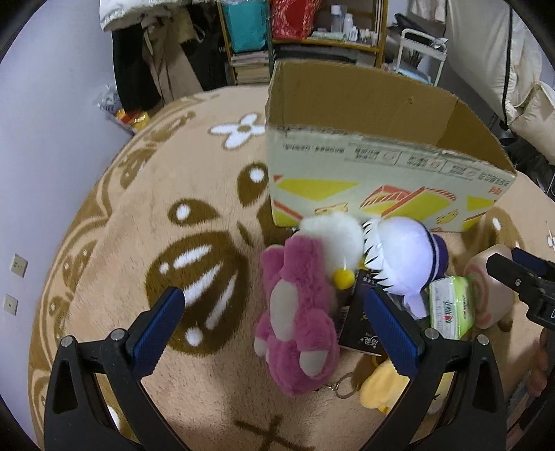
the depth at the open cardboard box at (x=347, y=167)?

5.2 in.

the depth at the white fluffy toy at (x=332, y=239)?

5.9 in.

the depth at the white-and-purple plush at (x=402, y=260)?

5.3 in.

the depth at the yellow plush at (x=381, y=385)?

4.3 in.

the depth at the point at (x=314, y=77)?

7.5 in.

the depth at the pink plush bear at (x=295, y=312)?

5.0 in.

